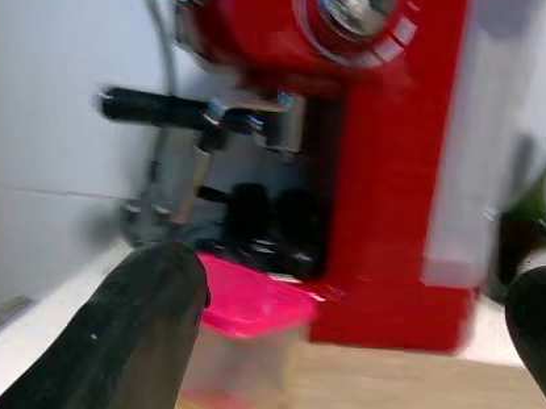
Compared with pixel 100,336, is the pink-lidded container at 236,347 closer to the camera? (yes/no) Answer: No
